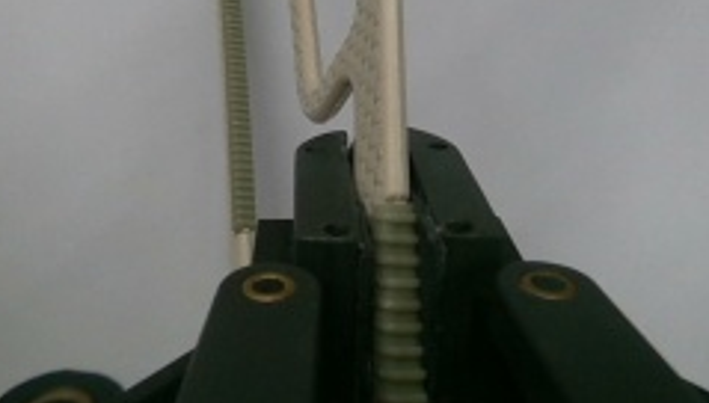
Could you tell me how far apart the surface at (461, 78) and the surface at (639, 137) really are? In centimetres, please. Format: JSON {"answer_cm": 5}
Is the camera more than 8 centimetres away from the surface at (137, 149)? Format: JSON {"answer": true}
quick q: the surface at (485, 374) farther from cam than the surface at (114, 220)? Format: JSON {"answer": false}
